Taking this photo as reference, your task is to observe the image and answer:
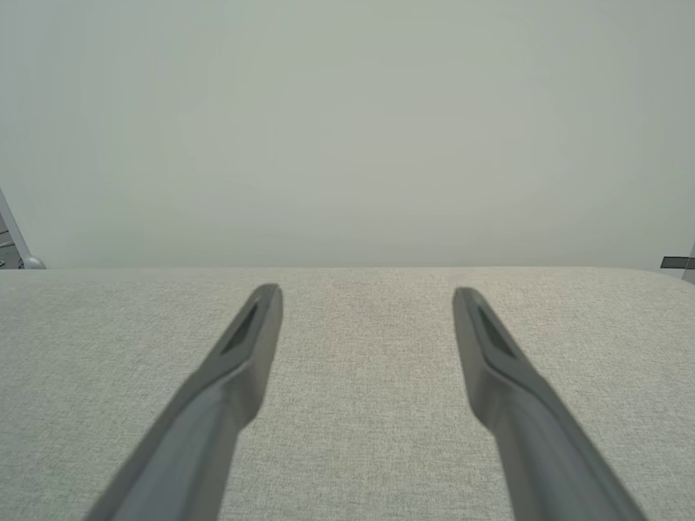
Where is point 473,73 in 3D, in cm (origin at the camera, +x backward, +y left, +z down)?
(-54.8, -16.4, -24.2)

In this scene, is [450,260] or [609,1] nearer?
[609,1]

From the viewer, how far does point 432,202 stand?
649 mm

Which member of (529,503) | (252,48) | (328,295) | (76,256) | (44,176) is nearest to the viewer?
(529,503)

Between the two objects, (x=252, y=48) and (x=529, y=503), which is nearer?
(x=529, y=503)

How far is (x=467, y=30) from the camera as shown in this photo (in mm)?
522

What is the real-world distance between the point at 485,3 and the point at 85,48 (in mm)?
571

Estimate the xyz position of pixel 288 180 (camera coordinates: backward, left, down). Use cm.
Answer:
(-67.6, 9.3, -12.6)

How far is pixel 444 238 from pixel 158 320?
0.436 meters

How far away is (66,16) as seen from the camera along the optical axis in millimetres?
611

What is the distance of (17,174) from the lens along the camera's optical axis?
30.40 inches

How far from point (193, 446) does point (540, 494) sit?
53 mm

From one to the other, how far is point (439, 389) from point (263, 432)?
12.9cm

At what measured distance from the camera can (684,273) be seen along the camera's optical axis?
0.633 m

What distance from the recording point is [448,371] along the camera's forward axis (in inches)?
13.09

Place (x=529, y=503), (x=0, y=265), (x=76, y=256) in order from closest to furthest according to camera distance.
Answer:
(x=529, y=503)
(x=76, y=256)
(x=0, y=265)

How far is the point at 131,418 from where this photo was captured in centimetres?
30.3

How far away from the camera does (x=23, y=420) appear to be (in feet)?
1.005

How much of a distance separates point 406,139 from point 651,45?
1.023 ft

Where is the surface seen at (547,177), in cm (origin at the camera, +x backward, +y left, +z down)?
(-59.9, -28.3, -11.8)

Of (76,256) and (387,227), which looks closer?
(387,227)

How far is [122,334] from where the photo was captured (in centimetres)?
39.3

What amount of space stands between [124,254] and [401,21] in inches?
25.17
